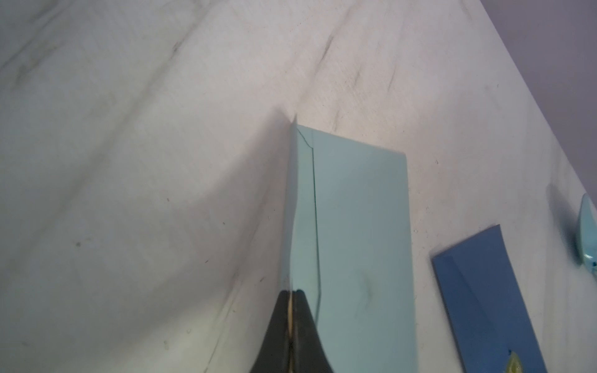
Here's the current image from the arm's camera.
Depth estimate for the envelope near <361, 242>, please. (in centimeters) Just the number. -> 15.7
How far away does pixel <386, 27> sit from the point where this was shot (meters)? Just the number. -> 0.218
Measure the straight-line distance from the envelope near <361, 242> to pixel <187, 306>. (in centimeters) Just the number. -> 11.9
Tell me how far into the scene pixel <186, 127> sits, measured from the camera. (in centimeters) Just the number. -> 13.0
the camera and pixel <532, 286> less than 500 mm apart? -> yes
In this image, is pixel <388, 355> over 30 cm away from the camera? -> no
